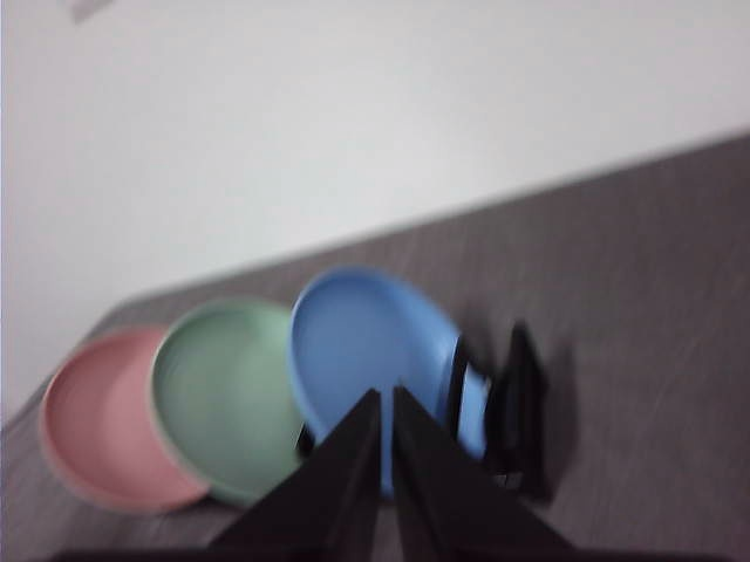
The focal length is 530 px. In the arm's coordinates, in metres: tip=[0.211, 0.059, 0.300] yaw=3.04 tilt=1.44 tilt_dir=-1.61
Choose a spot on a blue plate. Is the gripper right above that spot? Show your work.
Blue plate: pixel (368, 333)
Going straight down, the gripper lands: below the image
Error right in the image ≈ -0.093 m
Error up in the image ≈ 0.281 m
Image right, in the arm's axes = (cos(yaw), sin(yaw)) = (cos(3.04), sin(3.04)) = (-0.995, 0.101)
Image up, in the arm's axes = (-sin(yaw), cos(yaw)) = (-0.101, -0.995)
Move = error right × image right + error up × image up = -0.093 × (-0.995, 0.101) + 0.281 × (-0.101, -0.995) = (0.064, -0.289) m
Goal = tip + move = (0.211, 0.059) + (0.064, -0.289) = (0.275, -0.230) m
Length of the move = √(0.064² + (-0.289)²) = 0.296 m
Lined up (within 0.02 m)? 0.296 ≥ 0.02, so no
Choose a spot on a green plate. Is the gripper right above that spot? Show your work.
Green plate: pixel (227, 418)
Going straight down, the gripper lands: below the image
Error right in the image ≈ -0.232 m
Error up in the image ≈ 0.249 m
Image right, in the arm's axes = (cos(yaw), sin(yaw)) = (cos(3.04), sin(3.04)) = (-0.995, 0.101)
Image up, in the arm's axes = (-sin(yaw), cos(yaw)) = (-0.101, -0.995)
Move = error right × image right + error up × image up = -0.232 × (-0.995, 0.101) + 0.249 × (-0.101, -0.995) = (0.206, -0.271) m
Goal = tip + move = (0.211, 0.059) + (0.206, -0.271) = (0.417, -0.212) m
Length of the move = √(0.206² + (-0.271)²) = 0.340 m
Lined up (within 0.02 m)? 0.340 ≥ 0.02, so no
